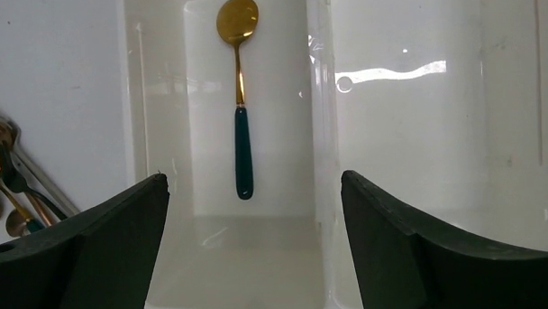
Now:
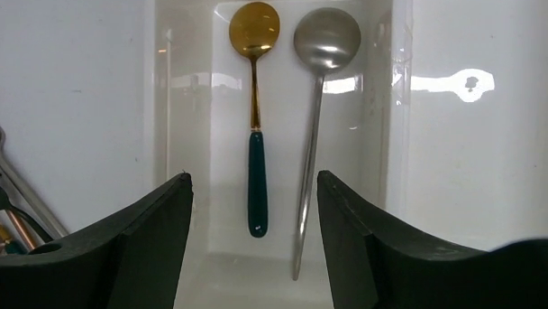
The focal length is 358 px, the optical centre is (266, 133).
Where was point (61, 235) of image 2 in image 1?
[72, 211]
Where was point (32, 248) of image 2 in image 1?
[49, 223]
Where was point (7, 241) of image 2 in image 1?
[28, 220]
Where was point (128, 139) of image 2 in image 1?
[121, 124]
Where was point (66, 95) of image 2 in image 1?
[68, 91]
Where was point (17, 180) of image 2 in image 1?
[32, 167]
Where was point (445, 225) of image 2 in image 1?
[394, 174]
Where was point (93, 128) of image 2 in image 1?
[92, 118]
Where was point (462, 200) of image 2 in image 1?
[407, 151]
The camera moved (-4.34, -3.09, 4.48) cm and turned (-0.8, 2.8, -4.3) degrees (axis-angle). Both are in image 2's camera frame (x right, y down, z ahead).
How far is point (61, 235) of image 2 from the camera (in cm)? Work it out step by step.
In image 1: (72, 211)
Lens distortion: small
Corrected for the turn = (72, 211) rotated by (0.8, -2.8, 4.3) degrees = (44, 192)
Parallax in y = 192 - 235 = -43 px
Pixels from centre = 192 - 133 = 59 px
Depth = (focal length * move down - pixels from centre * move ahead) / parallax = (358 * (-3.09) - 59 * 4.48) / (-43) = (-1106.22 - 264.32) / (-43) = -1370.54 / (-43) = 31.9 cm
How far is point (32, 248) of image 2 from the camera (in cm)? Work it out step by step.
In image 1: (49, 223)
Lens distortion: small
Corrected for the turn = (49, 223) rotated by (0.8, -2.8, 4.3) degrees = (19, 203)
Parallax in y = 203 - 248 = -45 px
Pixels from centre = 203 - 133 = 70 px
Depth = (focal length * move down - pixels from centre * move ahead) / parallax = (358 * (-3.09) - 70 * 4.48) / (-45) = (-1106.22 - 313.6) / (-45) = -1419.82 / (-45) = 31.6 cm
